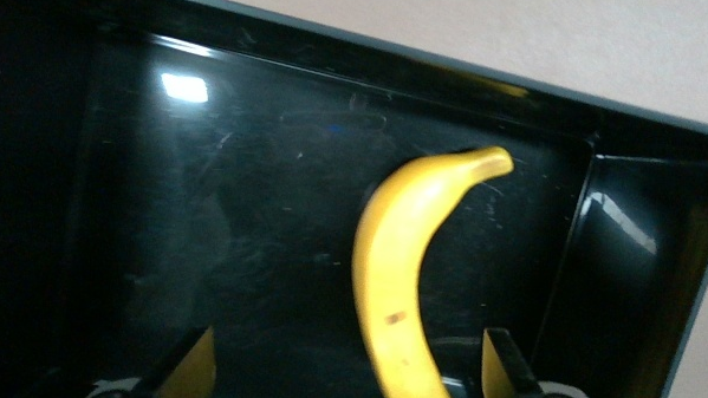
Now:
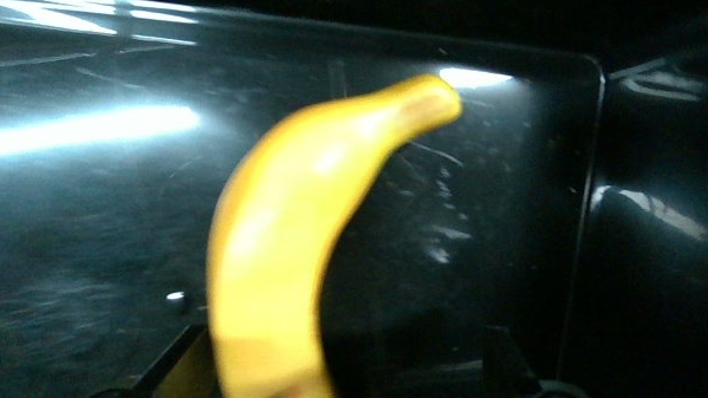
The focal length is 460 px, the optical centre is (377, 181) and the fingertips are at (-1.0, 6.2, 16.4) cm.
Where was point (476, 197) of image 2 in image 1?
[509, 216]
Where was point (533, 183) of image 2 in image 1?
[544, 211]
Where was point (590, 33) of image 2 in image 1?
[590, 131]
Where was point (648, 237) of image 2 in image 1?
[613, 244]
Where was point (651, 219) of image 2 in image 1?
[617, 230]
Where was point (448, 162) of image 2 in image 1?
[495, 193]
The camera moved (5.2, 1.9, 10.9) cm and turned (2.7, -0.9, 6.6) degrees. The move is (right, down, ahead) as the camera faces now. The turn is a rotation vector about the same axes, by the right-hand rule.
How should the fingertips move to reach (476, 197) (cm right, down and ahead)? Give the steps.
Same point in image 1: (509, 216)
Lens distortion: small
Corrected for the turn = (509, 216) rotated by (-2.7, 0.9, -6.6) degrees = (522, 222)
Parallax in x = 522 − 476 = 46 px
Pixels from centre = 522 − 377 = 145 px
Depth = (focal length × move right − pixels from centre × move ahead) / parallax = (460 × 5.2 − 145 × 10.9) / 46 = (2392 − 1580.5) / 46 = 811.5 / 46 = 17.6 cm
Right of the camera = (x − centre x) × depth / focal length = (476 − 377) × 17.6 / 460 = 3.8 cm
Down from the camera = (y − centre y) × depth / focal length = (197 − 181) × 17.6 / 460 = 0.6 cm
From the fingertips = (right, down, depth) − fingertips = (3.8, 0.6, 17.6) − (-1.0, 6.2, 16.4) = (4.8, -5.6, 1.2) cm
Is that point where the fingertips would close? no
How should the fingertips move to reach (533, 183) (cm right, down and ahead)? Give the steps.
Same point in image 1: (544, 211)
Lens distortion: small
Corrected for the turn = (544, 211) rotated by (-2.7, 0.9, -6.6) degrees = (556, 213)
Parallax in y = 213 − 183 = 30 px
Pixels from centre = 213 − 181 = 32 px
Depth = (focal length × move down − pixels from centre × move ahead) / parallax = (460 × 1.9 − 32 × 10.9) / 30 = (874 − 348.8) / 30 = 525.2 / 30 = 17.5 cm
Right of the camera = (x − centre x) × depth / focal length = (533 − 377) × 17.5 / 460 = 5.9 cm
Down from the camera = (y − centre y) × depth / focal length = (183 − 181) × 17.5 / 460 = 0.1 cm
From the fingertips = (right, down, depth) − fingertips = (5.9, 0.1, 17.5) − (-1.0, 6.2, 16.4) = (6.9, -6.1, 1.1) cm
Is that point where the fingertips would close? no
